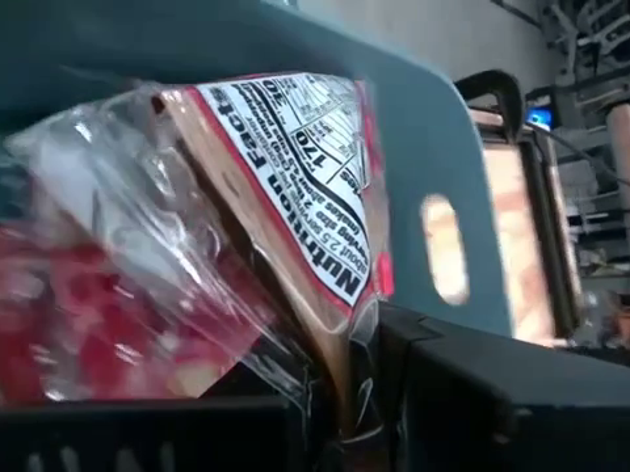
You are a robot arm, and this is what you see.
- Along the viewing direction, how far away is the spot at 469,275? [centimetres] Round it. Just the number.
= 27
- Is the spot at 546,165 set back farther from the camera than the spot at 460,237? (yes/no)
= yes
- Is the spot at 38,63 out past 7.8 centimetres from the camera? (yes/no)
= yes
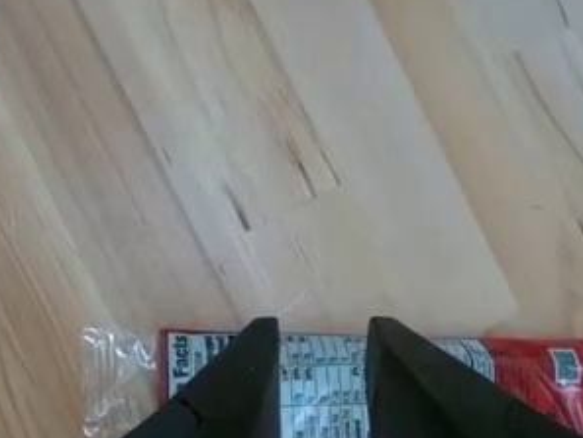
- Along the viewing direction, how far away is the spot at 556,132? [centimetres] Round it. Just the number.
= 26
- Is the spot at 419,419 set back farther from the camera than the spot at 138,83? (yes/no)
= no
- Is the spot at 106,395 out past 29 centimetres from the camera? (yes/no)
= no
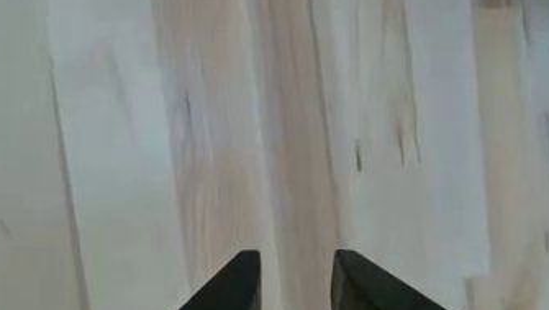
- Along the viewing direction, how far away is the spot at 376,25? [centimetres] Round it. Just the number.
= 27
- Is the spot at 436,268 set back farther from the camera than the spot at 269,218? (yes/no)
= yes
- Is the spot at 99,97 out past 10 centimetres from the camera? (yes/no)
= yes
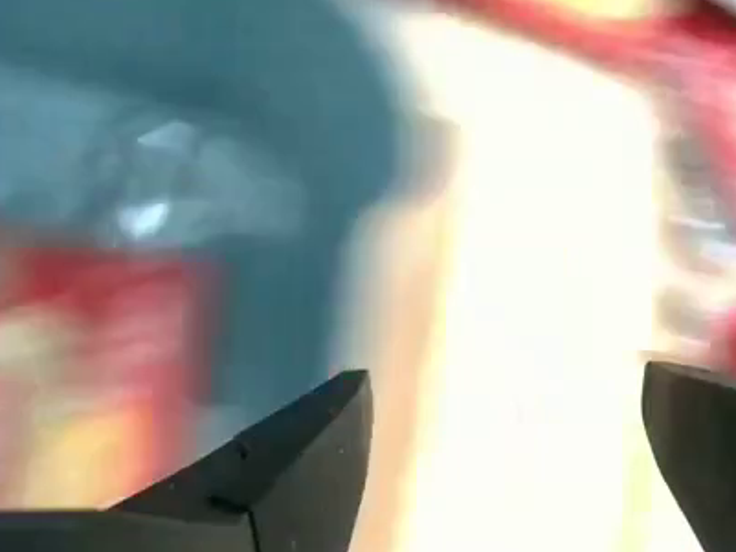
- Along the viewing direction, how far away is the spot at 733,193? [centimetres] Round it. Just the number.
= 29
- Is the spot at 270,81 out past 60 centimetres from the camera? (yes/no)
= no
